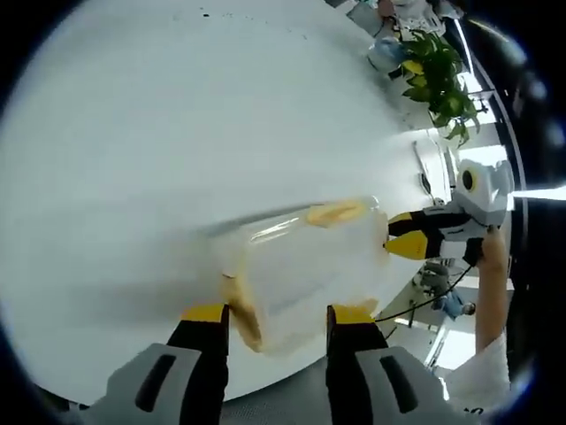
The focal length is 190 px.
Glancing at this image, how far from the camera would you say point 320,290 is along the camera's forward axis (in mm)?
229

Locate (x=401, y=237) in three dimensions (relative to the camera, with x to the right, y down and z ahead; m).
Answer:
(0.123, 0.019, 0.161)

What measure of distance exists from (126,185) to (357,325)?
0.647 ft

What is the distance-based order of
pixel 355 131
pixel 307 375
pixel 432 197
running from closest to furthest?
pixel 307 375
pixel 355 131
pixel 432 197

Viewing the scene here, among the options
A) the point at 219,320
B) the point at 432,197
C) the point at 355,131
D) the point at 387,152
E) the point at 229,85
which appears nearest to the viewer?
the point at 219,320

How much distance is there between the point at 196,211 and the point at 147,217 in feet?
0.154

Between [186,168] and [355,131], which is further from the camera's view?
[355,131]

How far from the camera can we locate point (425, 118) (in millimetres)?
373

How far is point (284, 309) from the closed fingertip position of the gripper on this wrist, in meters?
0.093

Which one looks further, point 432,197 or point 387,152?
point 432,197

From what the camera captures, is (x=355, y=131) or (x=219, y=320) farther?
(x=355, y=131)

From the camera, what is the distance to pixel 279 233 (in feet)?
0.650

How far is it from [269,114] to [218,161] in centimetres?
8.8

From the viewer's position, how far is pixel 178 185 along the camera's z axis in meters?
0.146

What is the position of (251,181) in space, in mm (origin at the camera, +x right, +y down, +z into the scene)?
(-29, -38, 184)

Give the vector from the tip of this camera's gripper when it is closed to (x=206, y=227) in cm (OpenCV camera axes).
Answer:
(-6.4, -4.3, 3.5)

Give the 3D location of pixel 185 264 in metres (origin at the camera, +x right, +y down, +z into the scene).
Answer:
(-0.085, 0.040, 0.148)

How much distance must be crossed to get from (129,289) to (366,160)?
1.244ft

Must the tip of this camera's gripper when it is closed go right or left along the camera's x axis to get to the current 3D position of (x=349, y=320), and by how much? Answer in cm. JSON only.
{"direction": "right", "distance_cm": 3.9}

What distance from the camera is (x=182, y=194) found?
14.9cm

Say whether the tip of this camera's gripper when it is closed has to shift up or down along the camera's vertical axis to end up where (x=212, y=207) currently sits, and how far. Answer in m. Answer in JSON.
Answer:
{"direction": "up", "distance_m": 0.061}

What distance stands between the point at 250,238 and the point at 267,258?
0.028m

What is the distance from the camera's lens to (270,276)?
191 millimetres

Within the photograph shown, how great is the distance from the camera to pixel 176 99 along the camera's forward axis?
14.0cm

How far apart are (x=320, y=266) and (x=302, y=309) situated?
0.197 ft

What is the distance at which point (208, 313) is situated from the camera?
8.1 cm

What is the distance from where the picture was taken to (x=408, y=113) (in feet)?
1.343
